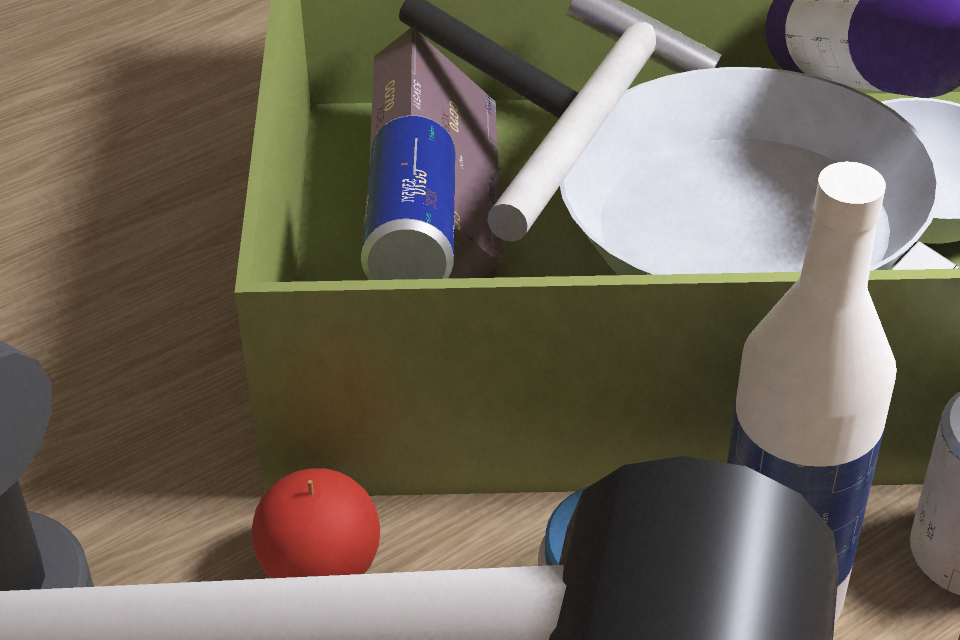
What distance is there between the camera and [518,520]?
1019 mm

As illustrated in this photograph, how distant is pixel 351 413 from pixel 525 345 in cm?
11.3

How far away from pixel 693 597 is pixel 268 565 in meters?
0.575

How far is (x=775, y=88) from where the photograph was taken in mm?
1168

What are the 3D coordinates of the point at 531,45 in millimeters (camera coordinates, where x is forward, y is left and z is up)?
(1280, -39, 206)

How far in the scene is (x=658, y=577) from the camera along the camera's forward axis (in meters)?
0.407

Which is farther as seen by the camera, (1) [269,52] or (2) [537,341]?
(1) [269,52]

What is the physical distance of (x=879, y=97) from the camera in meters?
1.314

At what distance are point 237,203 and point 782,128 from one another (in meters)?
0.391

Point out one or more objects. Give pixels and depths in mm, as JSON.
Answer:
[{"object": "can", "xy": [410, 202], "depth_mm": 976}, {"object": "hammer", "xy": [593, 104], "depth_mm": 1092}]

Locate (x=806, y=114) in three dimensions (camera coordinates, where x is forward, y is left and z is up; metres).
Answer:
(1.164, -0.223, 0.140)

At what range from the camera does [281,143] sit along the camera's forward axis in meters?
1.097

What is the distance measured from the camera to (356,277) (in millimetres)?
1170

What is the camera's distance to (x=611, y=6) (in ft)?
3.926

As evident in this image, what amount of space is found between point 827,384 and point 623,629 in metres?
0.441

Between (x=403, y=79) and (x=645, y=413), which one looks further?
(x=403, y=79)

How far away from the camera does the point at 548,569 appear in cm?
43.9

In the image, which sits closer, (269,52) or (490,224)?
(490,224)
